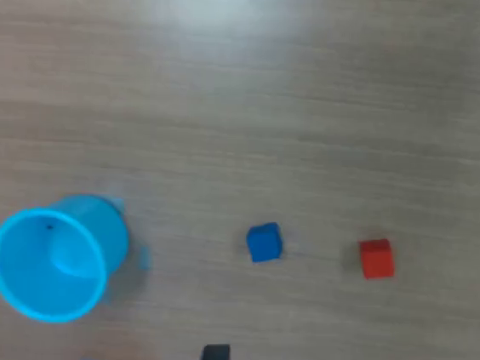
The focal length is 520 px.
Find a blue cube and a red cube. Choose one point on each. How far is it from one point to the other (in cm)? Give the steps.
Blue cube: at (265, 243), depth: about 45.6 cm
Red cube: at (377, 257), depth: about 44.8 cm
Gap across the image: about 9.7 cm
Depth gap = 45.6 - 44.8 = 0.8 cm
Total distance = sqrt(gap across the image^2 + depth gap^2) = sqrt(9.7^2 + 0.8^2) = 9.7 cm
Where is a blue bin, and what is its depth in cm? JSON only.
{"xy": [54, 255], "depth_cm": 49.9}
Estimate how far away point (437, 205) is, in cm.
46.0
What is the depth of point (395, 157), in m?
0.454
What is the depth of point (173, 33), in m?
0.449
